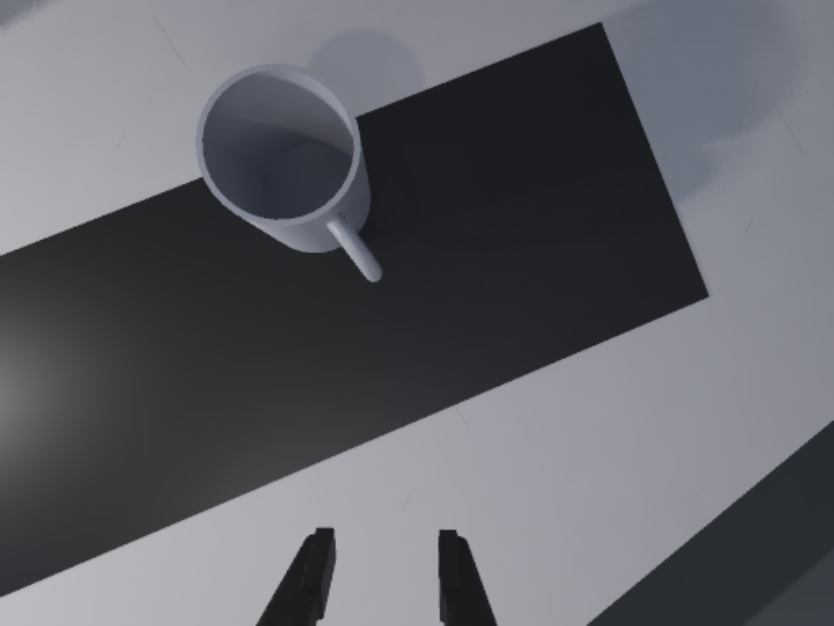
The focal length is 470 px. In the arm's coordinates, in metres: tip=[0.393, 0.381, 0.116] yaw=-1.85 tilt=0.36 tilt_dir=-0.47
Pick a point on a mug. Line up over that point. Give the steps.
Mug: at (289, 160)
Spot straight below the gripper: (390, 402)
Error right in the image ≈ -0.068 m
Error up in the image ≈ 0.162 m
Image right, in the arm's axes = (cos(yaw), sin(yaw)) = (cos(-1.85), sin(-1.85)) = (-0.276, -0.961)
Image up, in the arm's axes = (-sin(yaw), cos(yaw)) = (0.961, -0.276)
Move = error right · image right + error up · image up = -0.068 · (-0.276, -0.961) + 0.162 · (0.961, -0.276) = (0.174, 0.021) m
New position = tip + move = (0.393, 0.381) + (0.174, 0.021) = (0.567, 0.402) m
Distance to move = √(0.174² + 0.021²) = 0.175 m
Lined up already (within 0.02 m)? 0.175 ≥ 0.02, so no
